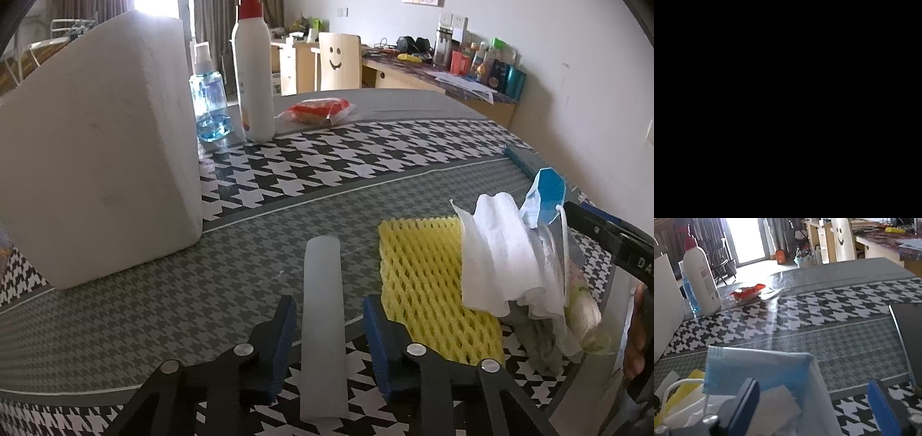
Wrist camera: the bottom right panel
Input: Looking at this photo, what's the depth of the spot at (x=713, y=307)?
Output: 0.380 meters.
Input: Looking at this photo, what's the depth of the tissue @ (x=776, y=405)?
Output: 0.141 meters.
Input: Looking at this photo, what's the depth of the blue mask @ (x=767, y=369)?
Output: 0.143 meters.
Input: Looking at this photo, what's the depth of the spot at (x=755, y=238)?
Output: 3.577 meters.
